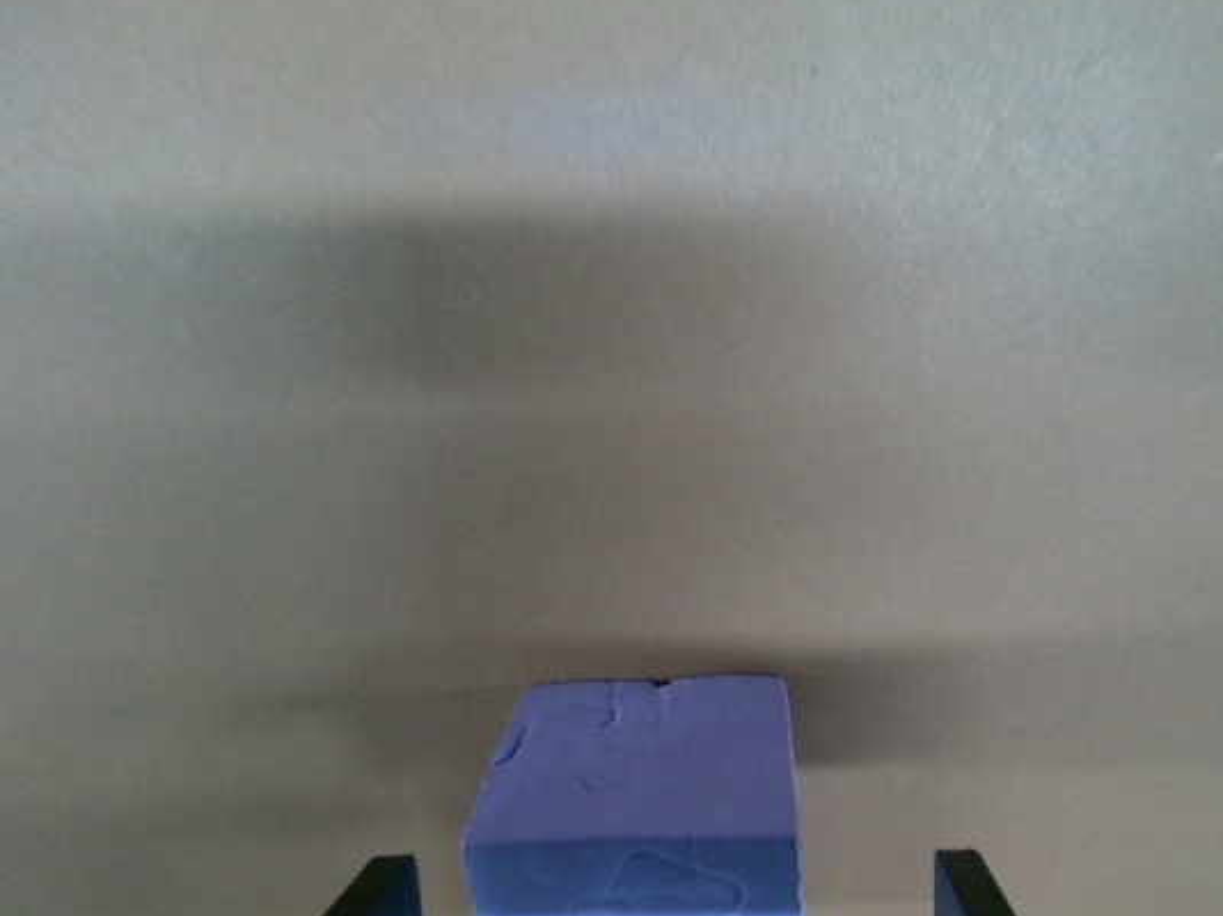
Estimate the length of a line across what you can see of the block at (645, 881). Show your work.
Physical size ≈ 5.4 cm
Edges: (467, 892), (801, 873)
Size in the image = √((801 - 467)² + (892 - 873)²) = 335 px
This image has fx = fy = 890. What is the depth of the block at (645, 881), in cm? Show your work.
Distance = focal length · physical size / size in the image = 890 · 5.4 / 335 = 14.3 cm
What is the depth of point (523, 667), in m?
0.191
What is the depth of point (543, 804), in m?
0.149
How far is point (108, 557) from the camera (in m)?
0.182
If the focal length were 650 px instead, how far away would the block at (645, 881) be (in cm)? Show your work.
Distance = focal length · physical size / size in the image = 650 · 5.4 / 335 = 10.5 cm
